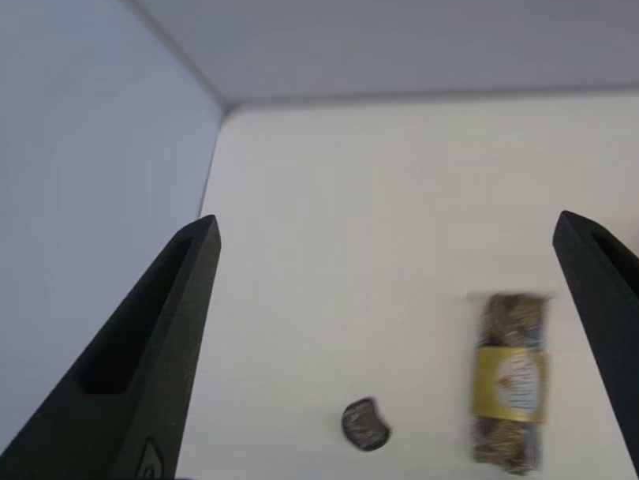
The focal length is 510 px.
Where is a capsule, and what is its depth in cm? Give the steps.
Pixel: (365, 422)
Endpoints: (352, 403), (376, 449)
Apparent size = √((376 − 352)² + (449 − 403)²) = 52 px
Real size ≈ 3.5 cm
Distance = focal length × real size / apparent size = 510 × 3.5 / 52 = 34.3 cm
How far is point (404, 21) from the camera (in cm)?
34.0
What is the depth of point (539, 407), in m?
0.311
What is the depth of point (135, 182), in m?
0.372
